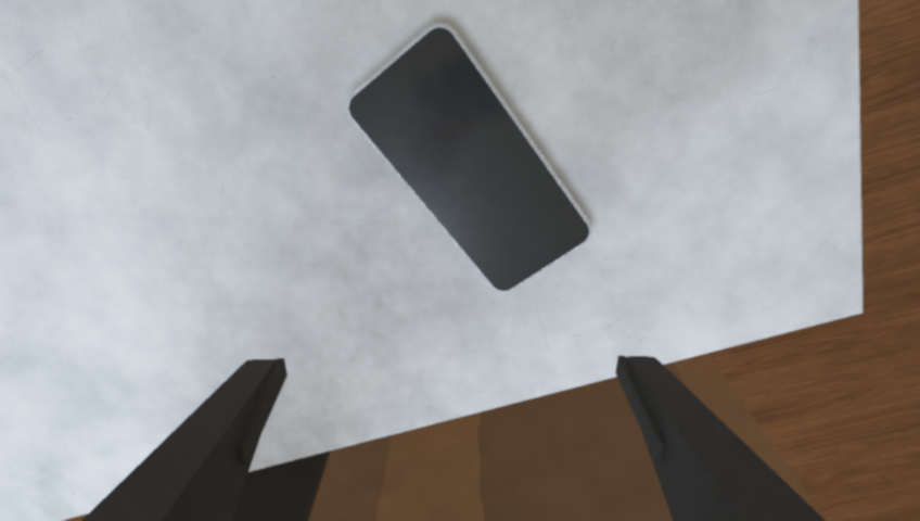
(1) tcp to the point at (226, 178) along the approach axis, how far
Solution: I'd say 20.5 cm.
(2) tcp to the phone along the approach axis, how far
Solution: I'd say 19.2 cm.
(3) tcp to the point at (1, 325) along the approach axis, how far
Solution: I'd say 21.0 cm.
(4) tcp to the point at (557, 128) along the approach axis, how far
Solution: I'd say 19.9 cm.
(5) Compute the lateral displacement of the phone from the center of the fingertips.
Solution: Maybe 1.0 cm to the right.
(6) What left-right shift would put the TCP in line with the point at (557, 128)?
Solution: 6.1 cm to the right to line up with the point at (557, 128).
